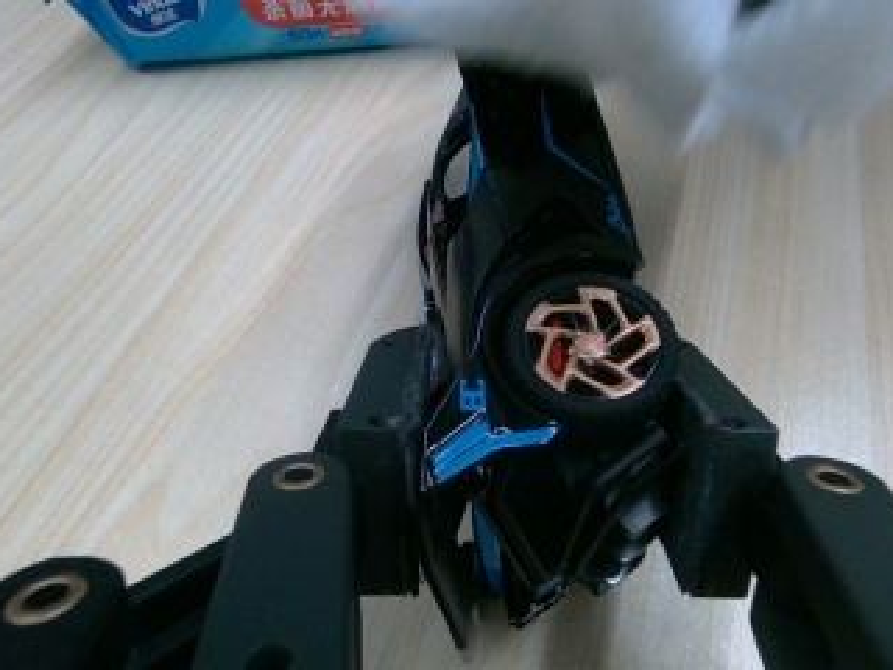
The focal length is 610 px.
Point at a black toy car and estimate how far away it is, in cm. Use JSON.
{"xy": [553, 369], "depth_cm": 7.9}
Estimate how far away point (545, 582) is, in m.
0.081
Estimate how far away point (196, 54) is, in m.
0.232
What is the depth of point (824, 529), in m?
0.060
